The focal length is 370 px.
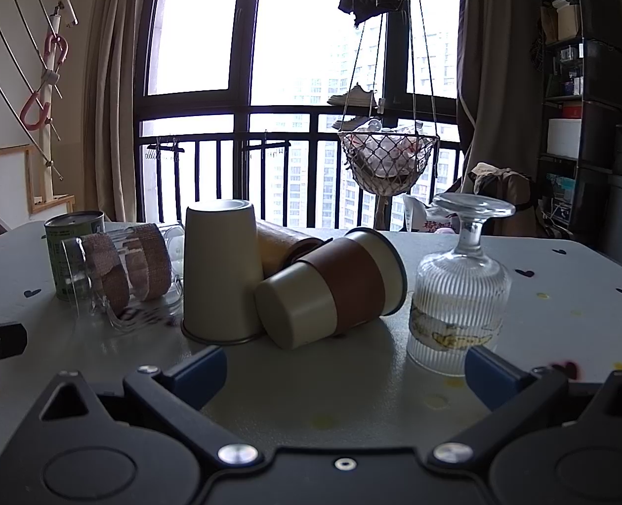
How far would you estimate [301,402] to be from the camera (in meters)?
0.216

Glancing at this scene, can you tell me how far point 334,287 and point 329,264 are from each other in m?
0.018

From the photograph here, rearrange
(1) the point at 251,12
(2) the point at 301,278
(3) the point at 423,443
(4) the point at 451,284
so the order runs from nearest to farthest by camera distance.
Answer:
(3) the point at 423,443
(4) the point at 451,284
(2) the point at 301,278
(1) the point at 251,12

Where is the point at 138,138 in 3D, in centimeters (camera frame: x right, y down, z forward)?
(-106.3, -68.3, 198.4)

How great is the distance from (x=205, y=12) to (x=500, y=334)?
90.53 inches

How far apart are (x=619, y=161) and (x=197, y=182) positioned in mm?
2153

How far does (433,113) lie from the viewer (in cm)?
182.6

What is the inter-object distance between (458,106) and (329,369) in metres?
1.823

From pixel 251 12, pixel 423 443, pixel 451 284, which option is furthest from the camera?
pixel 251 12

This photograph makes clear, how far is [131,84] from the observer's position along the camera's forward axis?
1.825 meters

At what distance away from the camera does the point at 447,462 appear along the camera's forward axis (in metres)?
0.051

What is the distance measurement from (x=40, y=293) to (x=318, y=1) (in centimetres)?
205.9

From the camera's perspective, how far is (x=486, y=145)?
66.77 inches

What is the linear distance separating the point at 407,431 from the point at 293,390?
7.8cm

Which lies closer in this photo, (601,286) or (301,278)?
(301,278)

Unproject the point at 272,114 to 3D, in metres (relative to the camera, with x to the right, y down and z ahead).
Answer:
(-0.222, -0.763, 1.937)

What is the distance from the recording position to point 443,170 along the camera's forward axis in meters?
1.931

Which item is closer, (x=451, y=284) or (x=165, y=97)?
(x=451, y=284)

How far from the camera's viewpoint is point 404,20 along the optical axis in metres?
1.695

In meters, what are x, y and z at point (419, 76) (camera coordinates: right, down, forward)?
(0.576, -0.980, 1.800)

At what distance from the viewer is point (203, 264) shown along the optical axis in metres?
0.270

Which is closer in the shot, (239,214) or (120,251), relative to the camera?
(239,214)

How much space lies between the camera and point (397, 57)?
5.798 feet
